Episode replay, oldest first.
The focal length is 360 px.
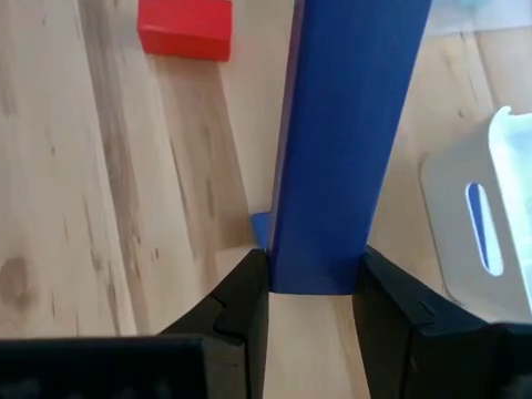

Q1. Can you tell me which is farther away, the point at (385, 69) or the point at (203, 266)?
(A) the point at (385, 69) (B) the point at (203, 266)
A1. B

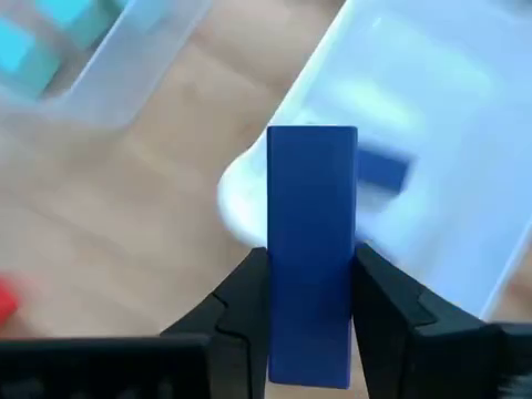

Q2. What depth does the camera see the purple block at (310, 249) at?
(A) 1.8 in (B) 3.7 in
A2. B

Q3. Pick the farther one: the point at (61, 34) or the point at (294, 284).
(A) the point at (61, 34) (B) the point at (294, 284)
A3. A

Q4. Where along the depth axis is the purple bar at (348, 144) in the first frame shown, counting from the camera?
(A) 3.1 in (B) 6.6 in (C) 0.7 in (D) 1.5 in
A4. A

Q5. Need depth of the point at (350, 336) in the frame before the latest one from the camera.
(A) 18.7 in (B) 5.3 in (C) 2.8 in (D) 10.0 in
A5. D

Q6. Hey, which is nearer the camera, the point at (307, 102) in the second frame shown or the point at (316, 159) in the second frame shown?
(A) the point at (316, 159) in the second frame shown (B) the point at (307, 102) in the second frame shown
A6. A

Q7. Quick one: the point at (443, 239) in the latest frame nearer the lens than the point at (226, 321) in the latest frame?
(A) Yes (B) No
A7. B

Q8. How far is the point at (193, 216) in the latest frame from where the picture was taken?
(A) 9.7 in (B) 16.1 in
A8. A

